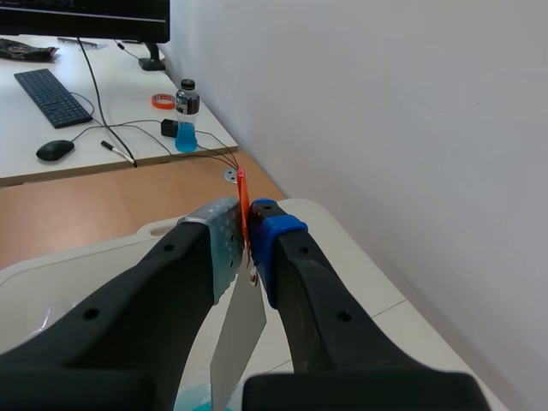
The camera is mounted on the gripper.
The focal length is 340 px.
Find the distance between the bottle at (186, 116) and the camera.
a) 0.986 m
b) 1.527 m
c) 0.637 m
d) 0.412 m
a
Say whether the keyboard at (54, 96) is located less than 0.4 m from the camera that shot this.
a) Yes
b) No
b
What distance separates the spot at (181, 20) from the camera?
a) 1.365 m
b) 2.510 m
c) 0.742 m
a
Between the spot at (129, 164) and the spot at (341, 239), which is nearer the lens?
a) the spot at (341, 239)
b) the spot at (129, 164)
a
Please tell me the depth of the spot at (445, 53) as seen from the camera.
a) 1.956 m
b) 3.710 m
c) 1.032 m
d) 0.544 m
d
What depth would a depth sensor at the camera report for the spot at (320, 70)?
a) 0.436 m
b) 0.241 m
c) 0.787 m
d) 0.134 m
c
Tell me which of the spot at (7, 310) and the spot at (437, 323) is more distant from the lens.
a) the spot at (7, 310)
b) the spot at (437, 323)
b
